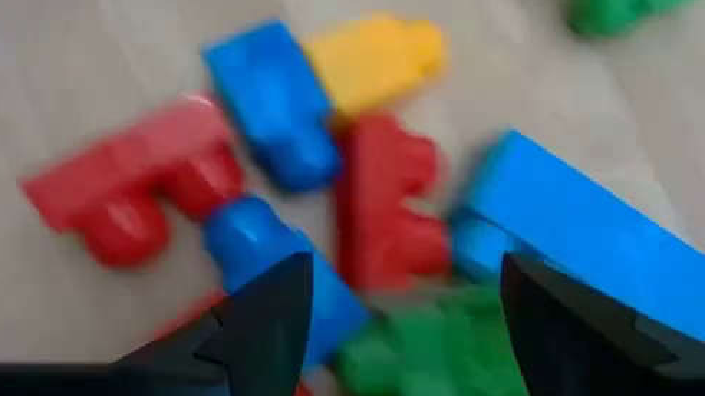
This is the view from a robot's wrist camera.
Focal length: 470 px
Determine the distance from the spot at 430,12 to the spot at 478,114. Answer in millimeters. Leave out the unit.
54

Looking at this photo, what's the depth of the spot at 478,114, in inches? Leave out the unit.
8.5

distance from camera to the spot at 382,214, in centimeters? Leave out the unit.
16.5

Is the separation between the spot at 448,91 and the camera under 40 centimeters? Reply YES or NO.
YES

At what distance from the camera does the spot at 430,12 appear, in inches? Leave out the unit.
8.6

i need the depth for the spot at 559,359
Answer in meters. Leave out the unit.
0.079

